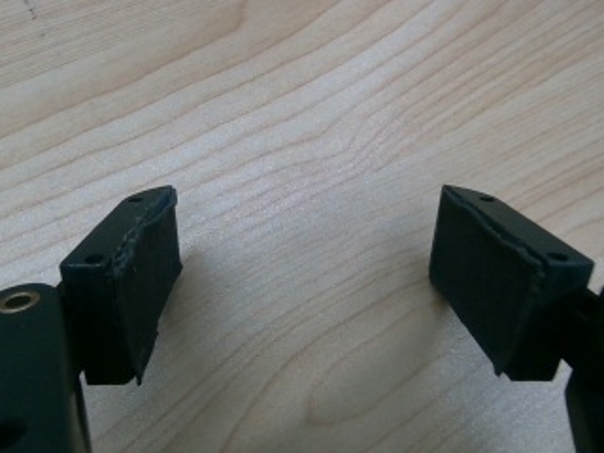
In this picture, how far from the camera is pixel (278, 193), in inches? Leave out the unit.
4.5
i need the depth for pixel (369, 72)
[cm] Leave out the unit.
13.6
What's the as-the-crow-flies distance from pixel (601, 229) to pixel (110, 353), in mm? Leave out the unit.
125
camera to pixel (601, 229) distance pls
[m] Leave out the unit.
0.116
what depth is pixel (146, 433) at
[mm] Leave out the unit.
86
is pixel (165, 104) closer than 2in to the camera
Nope.
